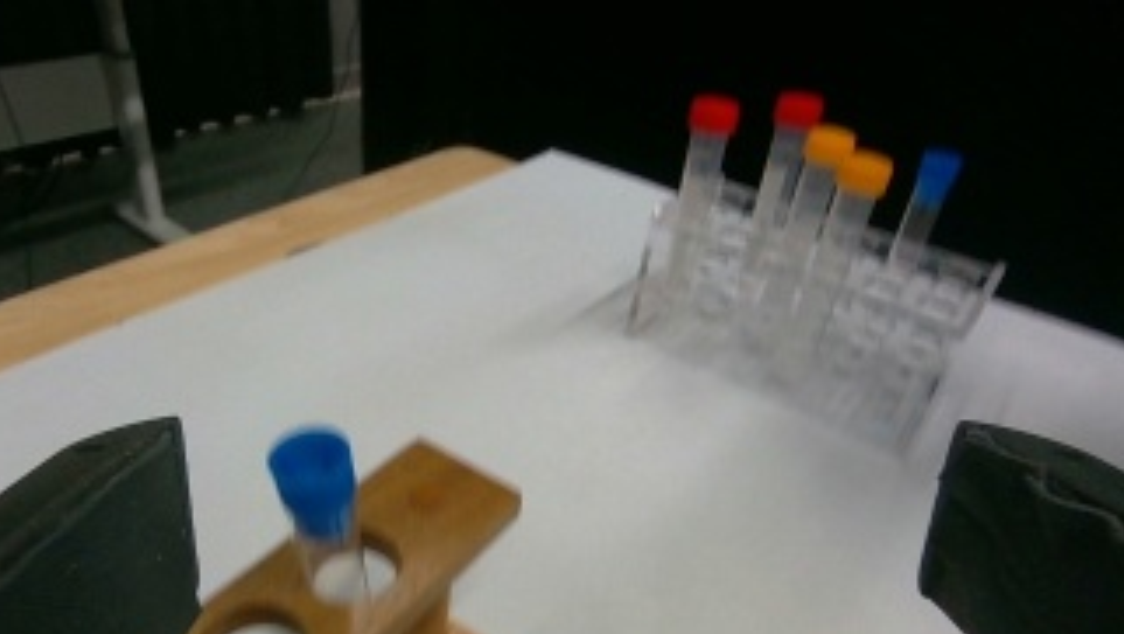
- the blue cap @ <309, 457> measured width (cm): 1.4
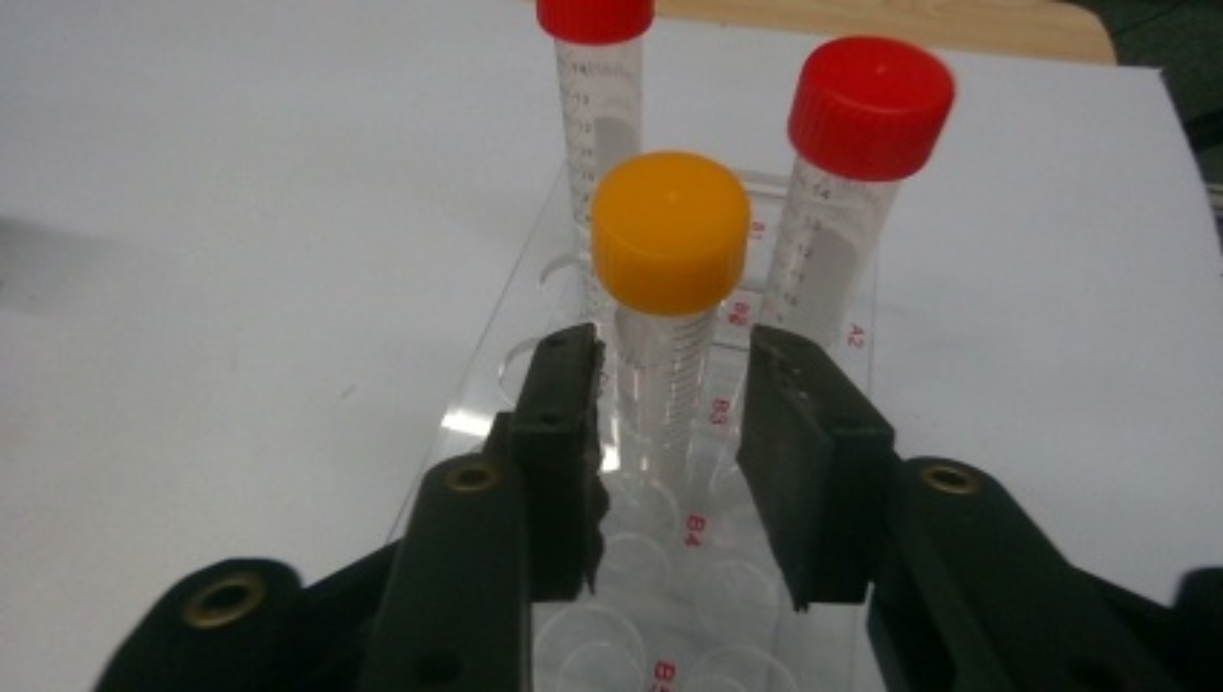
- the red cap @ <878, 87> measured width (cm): 2.0
